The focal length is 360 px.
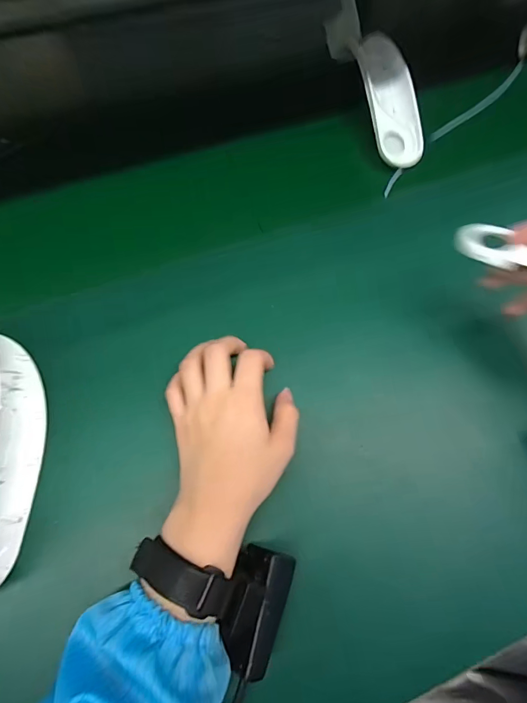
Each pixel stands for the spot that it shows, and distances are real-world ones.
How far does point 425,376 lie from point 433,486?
0.419 feet

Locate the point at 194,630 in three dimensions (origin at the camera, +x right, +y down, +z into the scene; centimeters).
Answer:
(-4.0, 16.4, 21.2)

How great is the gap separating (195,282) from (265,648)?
0.402 m

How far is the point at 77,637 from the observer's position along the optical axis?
8.93 inches

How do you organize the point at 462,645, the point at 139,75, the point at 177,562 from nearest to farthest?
the point at 177,562 → the point at 462,645 → the point at 139,75

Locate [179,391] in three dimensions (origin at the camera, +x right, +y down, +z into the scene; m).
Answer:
(-0.066, 0.031, 0.286)

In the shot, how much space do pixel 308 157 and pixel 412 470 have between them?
41.5 centimetres

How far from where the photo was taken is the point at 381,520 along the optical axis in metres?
0.446

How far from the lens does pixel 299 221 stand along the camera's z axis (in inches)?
19.41

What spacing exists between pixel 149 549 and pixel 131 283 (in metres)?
0.320

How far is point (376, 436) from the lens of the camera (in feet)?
1.535

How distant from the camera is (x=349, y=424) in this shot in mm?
485

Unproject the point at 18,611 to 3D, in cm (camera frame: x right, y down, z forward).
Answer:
(-17.7, 18.9, 26.3)

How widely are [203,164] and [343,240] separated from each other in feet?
0.685

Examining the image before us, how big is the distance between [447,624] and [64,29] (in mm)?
754

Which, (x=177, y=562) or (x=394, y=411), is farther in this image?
(x=394, y=411)

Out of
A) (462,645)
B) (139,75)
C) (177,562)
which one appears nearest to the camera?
(177,562)

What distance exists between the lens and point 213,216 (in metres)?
0.493

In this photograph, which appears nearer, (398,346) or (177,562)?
(177,562)

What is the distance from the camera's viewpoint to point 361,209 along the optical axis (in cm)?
46.0

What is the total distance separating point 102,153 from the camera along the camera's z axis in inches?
17.16

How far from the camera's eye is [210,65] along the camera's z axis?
0.442m

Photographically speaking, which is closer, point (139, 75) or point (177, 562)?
point (177, 562)
